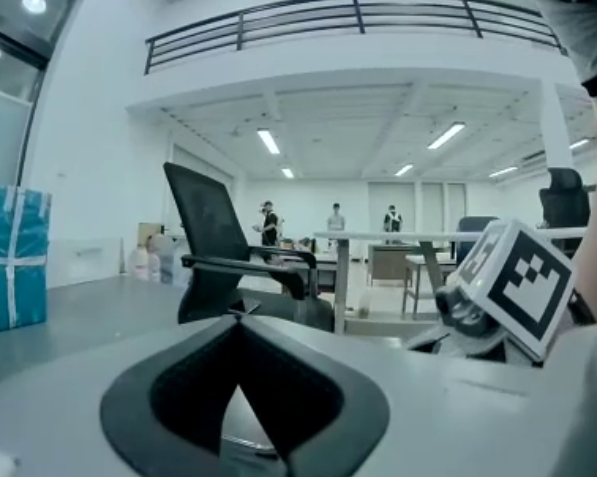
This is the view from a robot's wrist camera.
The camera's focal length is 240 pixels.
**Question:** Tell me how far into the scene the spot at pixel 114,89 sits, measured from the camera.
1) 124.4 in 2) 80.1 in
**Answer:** 2

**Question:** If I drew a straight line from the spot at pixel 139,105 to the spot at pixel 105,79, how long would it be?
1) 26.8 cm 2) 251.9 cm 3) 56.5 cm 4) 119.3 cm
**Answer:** 3

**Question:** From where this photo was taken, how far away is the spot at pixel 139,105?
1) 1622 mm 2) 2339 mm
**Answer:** 2

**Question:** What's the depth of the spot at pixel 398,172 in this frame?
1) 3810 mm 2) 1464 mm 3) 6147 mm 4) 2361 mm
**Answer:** 3

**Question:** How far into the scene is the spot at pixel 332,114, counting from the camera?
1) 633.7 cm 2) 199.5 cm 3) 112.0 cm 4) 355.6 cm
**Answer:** 4

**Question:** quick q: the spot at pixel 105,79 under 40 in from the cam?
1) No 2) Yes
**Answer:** 1

